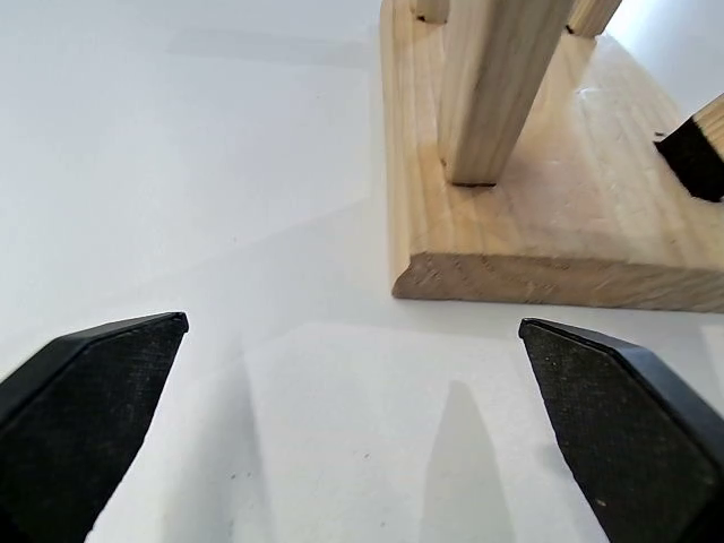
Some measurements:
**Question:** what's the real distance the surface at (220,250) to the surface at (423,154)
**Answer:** 8.6 cm.

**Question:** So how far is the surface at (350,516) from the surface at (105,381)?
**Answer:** 6.8 cm.

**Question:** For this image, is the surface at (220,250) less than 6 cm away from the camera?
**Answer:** No.

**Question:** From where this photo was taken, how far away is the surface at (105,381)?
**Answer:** 6.8 cm.

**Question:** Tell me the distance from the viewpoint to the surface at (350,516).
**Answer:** 9.2 cm.

